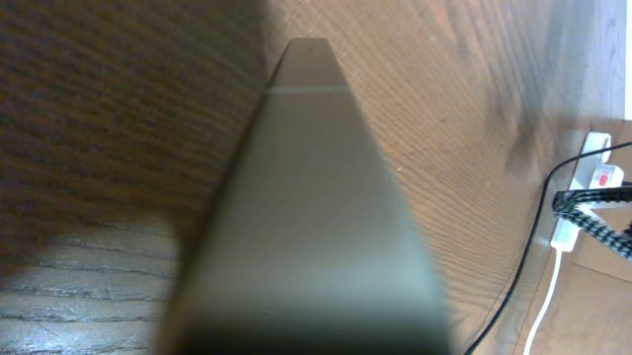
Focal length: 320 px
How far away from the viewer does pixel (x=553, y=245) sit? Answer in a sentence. Pixel (x=553, y=245) sits about 55.5cm away.
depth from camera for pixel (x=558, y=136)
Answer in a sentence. The depth is 44.0cm.
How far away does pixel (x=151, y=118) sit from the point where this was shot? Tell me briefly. 9.2cm from the camera.
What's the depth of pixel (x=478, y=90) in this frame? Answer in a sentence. The camera is 23.6cm from pixel (x=478, y=90).
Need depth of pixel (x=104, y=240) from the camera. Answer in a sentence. It's 9.1cm away.
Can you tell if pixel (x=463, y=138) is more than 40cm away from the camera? no
